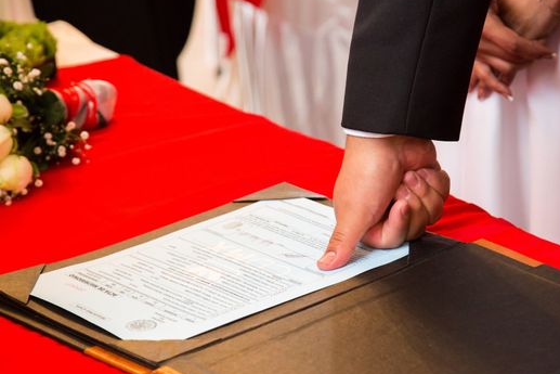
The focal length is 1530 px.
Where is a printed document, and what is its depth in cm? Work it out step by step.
Location: (207, 273)
Edge pixels: (35, 296), (405, 244)
Apparent size = √((405 − 35)² + (296 − 244)²) = 374 px
True size ≈ 28.2 cm
Depth = focal length × true size / apparent size = 1530 × 28.2 / 374 = 115.4 cm
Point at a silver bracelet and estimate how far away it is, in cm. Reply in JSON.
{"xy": [544, 0], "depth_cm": 160.8}
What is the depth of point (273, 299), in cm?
110.7
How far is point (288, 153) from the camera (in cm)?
144.9
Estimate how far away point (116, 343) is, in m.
1.06
